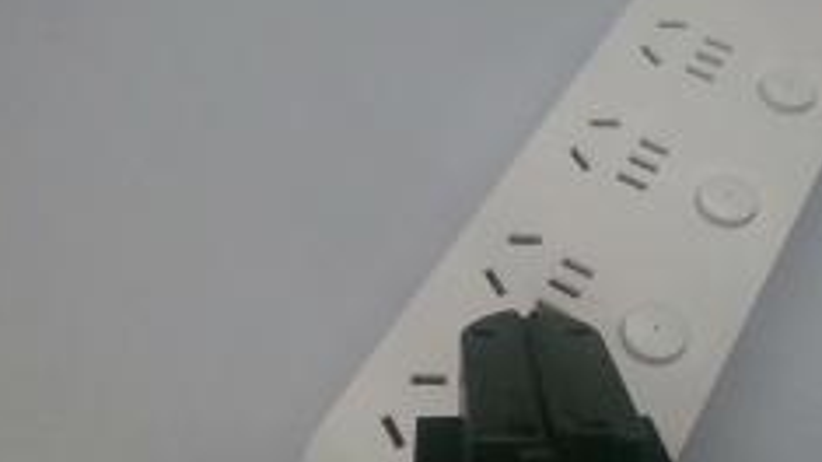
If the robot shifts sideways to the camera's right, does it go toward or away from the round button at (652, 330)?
Toward.

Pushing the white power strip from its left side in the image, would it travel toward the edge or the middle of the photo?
The edge.

